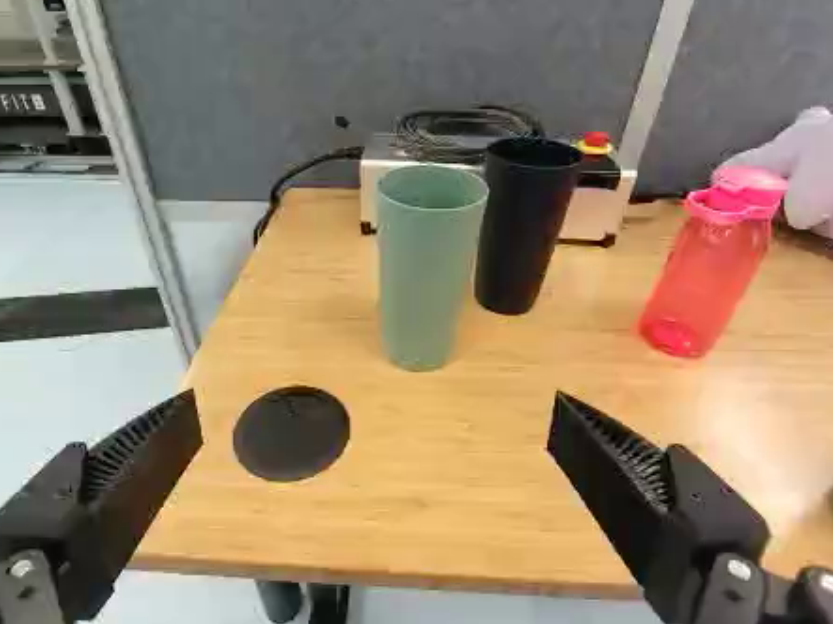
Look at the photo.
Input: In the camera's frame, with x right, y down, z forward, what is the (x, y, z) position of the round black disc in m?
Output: (-0.065, 0.108, 0.362)
